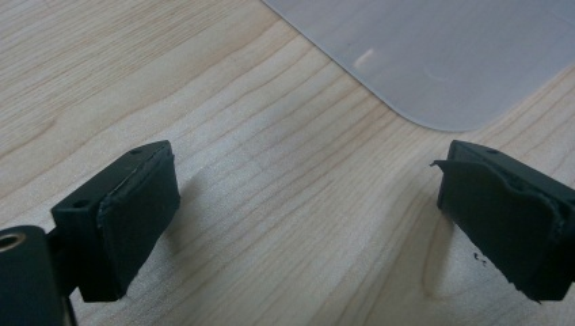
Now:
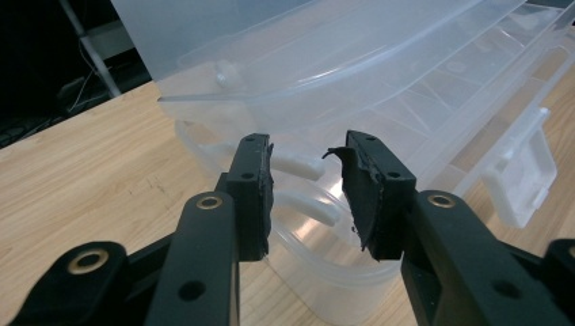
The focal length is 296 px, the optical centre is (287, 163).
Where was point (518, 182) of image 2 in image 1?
out of view
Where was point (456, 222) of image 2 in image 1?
on the gripper
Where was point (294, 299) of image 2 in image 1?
[353, 87]
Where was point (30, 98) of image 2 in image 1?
out of view
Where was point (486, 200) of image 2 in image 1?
out of view
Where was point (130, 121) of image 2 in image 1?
out of view
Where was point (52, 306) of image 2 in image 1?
on the gripper
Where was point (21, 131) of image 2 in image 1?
out of view
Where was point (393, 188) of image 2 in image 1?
on the gripper
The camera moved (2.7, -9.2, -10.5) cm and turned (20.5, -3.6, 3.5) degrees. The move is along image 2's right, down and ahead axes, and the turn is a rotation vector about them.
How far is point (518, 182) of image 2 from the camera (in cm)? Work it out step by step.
Same point in image 1: out of view, so can't triangulate
Depth by eye ≈ 20.3 cm
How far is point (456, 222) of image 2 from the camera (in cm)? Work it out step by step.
Same point in image 1: it moves with the camera, so can't triangulate
Depth by eye ≈ 6.8 cm
